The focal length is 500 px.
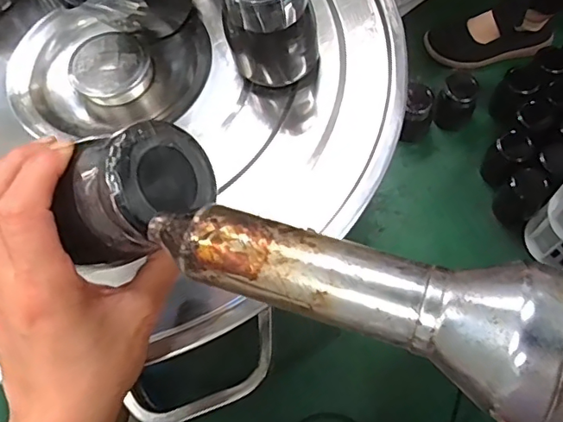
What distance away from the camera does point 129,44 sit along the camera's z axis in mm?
426

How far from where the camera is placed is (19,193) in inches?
8.98

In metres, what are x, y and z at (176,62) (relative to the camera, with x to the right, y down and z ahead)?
(-0.087, -0.128, 0.443)

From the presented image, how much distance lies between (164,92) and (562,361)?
1.286ft

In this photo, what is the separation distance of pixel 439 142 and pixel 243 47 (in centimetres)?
57.4

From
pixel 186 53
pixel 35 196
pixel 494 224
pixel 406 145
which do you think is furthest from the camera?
pixel 406 145

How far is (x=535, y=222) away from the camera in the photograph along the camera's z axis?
74.5cm

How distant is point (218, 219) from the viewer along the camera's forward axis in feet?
0.66

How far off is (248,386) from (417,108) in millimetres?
563

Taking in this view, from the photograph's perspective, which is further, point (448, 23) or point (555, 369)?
point (448, 23)

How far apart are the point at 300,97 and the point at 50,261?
0.27m

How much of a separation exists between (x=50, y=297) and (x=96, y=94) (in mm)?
240

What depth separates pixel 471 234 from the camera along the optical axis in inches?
30.45

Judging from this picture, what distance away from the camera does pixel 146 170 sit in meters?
0.24

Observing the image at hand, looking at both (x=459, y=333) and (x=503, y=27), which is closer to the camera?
(x=459, y=333)

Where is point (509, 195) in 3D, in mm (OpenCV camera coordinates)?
(375, -24, 780)

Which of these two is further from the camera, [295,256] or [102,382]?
[102,382]

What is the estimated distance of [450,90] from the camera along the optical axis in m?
0.79

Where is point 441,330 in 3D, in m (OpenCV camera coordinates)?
(0.054, 0.040, 0.167)

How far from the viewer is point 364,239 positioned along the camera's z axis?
0.79m

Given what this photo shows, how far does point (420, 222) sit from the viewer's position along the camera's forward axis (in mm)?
794

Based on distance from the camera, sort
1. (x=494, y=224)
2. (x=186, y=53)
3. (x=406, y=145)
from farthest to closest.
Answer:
(x=406, y=145), (x=494, y=224), (x=186, y=53)

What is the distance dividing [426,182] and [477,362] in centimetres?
68.9
